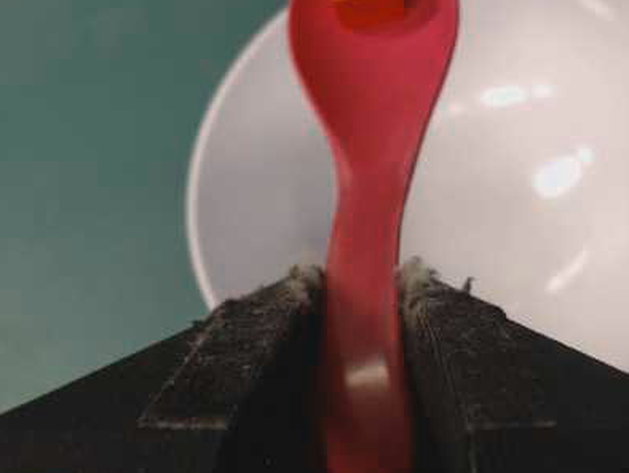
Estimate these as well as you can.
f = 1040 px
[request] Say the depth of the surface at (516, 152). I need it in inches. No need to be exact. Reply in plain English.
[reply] The surface at (516, 152) sits about 13 in away.
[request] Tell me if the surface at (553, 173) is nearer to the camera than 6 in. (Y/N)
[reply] N
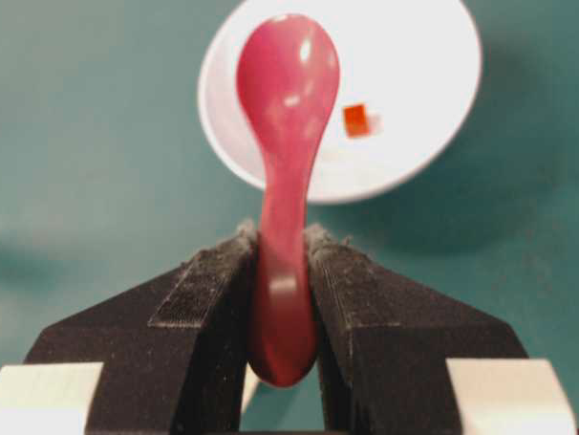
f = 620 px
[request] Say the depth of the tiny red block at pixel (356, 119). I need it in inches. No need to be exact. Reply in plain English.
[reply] The tiny red block at pixel (356, 119) sits about 15 in away.
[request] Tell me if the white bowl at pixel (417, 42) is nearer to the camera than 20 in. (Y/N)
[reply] Y
